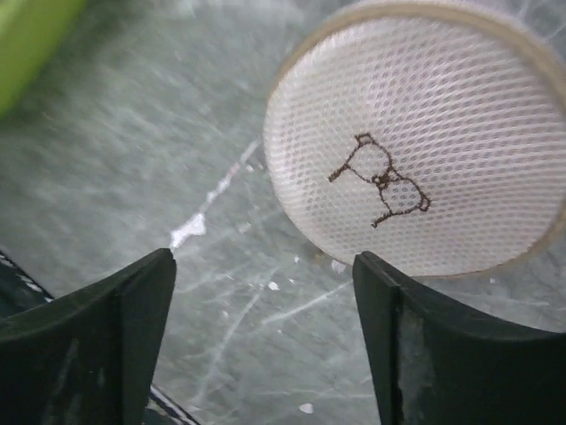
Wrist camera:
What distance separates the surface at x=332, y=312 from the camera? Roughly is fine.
311 millimeters.

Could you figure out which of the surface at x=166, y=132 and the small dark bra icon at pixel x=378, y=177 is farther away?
The surface at x=166, y=132.

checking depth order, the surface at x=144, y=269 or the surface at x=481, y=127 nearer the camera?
The surface at x=144, y=269.

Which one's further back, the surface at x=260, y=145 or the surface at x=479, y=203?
The surface at x=260, y=145.

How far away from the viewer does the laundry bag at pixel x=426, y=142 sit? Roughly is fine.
189 millimeters.

